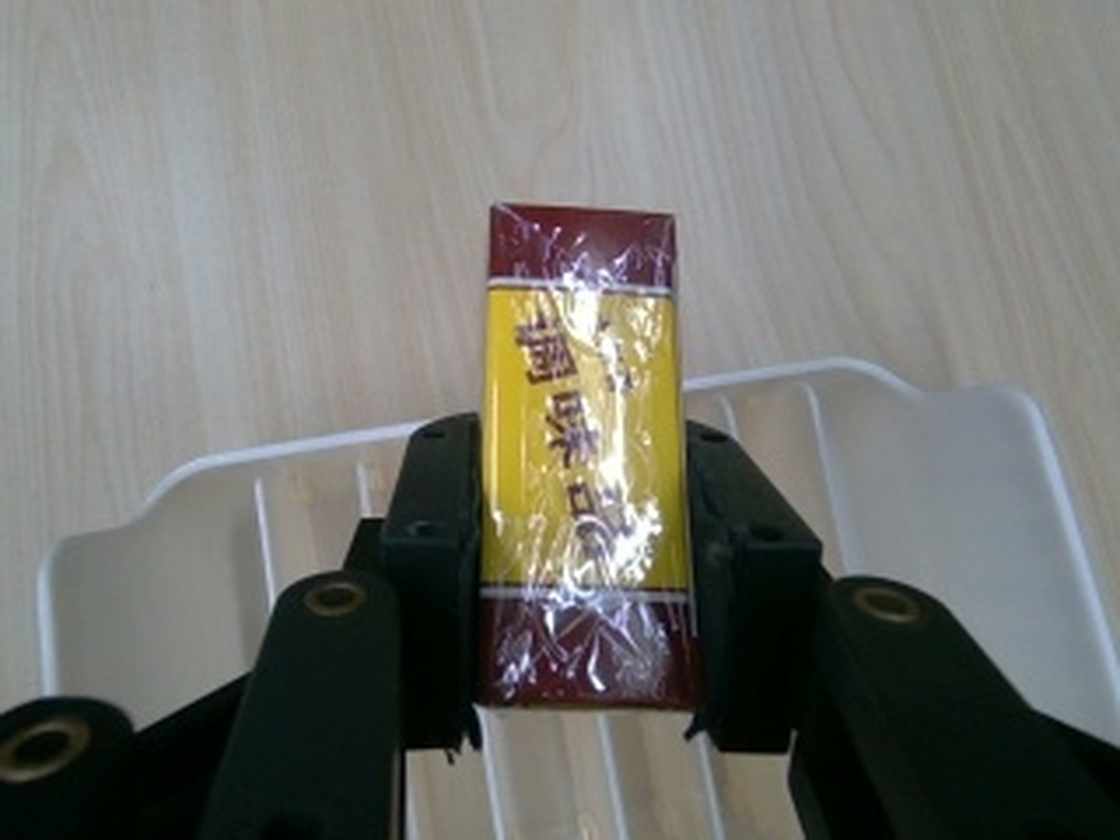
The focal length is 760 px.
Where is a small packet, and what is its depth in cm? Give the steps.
Pixel: (586, 551)
Endpoints: (589, 211), (589, 705)
Apparent span = 705 − 211 = 494 px
Actual span ≈ 5.9 cm
Distance from the camera = focal length × actual span ÷ apparent span = 760 × 5.9 ÷ 494 = 9.1 cm
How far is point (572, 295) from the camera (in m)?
0.094
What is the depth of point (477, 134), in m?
0.283
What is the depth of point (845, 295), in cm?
27.9
